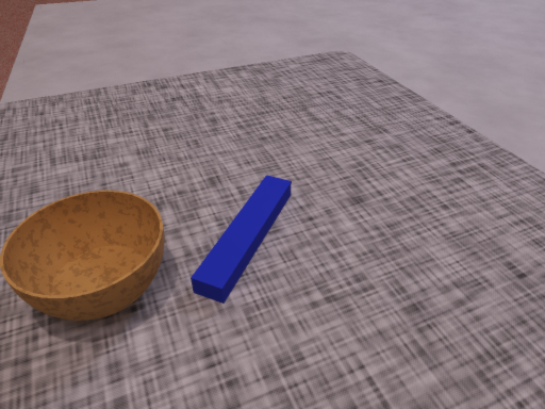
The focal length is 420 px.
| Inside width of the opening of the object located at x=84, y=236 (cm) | 7.7 |
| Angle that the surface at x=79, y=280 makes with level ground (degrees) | 0 |
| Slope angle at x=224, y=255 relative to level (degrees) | 0 |
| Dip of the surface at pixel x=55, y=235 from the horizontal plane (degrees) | 69 |
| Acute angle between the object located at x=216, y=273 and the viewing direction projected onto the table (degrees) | 22 |
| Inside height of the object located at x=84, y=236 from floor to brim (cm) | 3.3 |
